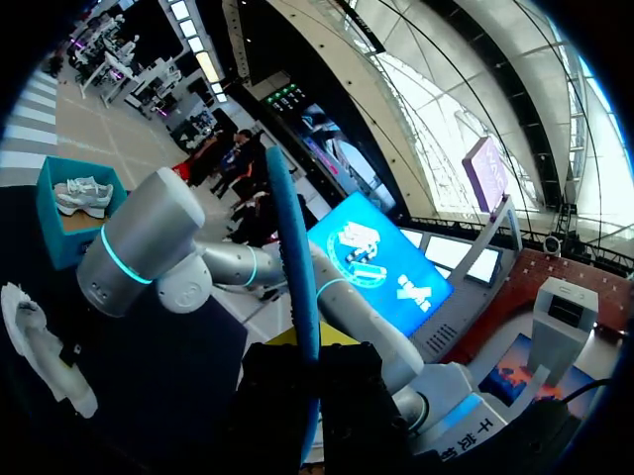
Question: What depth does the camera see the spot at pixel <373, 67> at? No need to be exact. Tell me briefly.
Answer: That's 13 ft.

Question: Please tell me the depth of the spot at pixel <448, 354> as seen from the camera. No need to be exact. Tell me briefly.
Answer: The camera is 6 ft from the spot at pixel <448, 354>.

